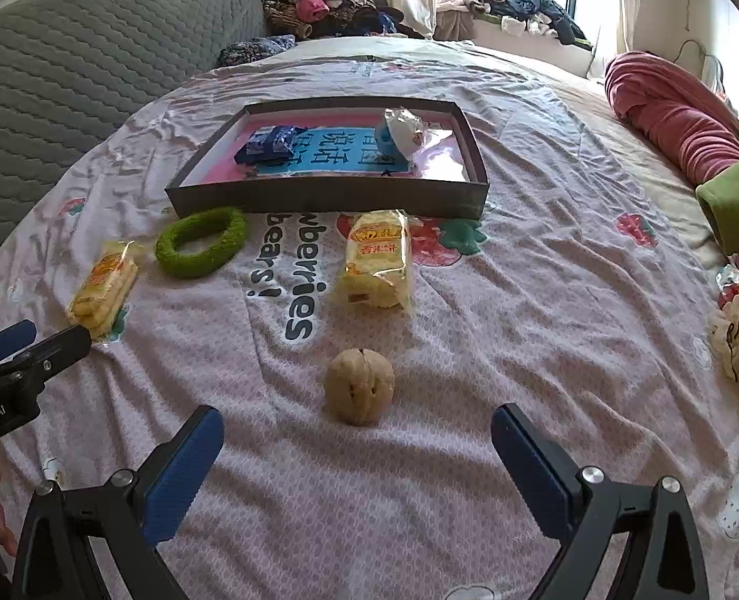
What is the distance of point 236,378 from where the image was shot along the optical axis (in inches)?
6.41

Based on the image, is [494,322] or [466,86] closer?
[494,322]

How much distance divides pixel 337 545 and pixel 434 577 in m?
0.046

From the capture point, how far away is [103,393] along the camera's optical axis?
0.154 m

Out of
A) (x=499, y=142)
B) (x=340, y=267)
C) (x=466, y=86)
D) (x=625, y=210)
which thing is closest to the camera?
(x=340, y=267)

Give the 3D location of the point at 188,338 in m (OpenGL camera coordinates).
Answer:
(-0.114, -0.023, -0.181)

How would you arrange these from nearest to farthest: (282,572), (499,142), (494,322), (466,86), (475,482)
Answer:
(282,572) → (475,482) → (494,322) → (499,142) → (466,86)

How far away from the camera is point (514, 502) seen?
0.396ft

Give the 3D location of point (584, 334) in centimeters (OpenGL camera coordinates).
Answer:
(14.1, -2.1, -17.8)

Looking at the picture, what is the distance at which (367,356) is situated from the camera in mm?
149

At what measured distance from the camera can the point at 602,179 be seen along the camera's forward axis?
327 mm

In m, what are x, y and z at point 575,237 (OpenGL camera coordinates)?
(0.184, 0.058, -0.245)

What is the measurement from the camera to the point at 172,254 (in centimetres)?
21.7

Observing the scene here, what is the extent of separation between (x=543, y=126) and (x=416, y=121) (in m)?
0.290

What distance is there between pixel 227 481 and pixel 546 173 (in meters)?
0.397

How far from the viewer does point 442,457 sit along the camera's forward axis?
135 mm

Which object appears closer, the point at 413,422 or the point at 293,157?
the point at 413,422

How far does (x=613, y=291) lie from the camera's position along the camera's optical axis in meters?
0.203

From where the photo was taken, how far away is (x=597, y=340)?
6.83 inches

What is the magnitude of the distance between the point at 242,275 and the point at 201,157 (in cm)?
20.6

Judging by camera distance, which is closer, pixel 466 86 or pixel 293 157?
pixel 293 157

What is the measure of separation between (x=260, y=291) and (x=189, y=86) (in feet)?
2.658

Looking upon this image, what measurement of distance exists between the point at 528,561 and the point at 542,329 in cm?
13.5
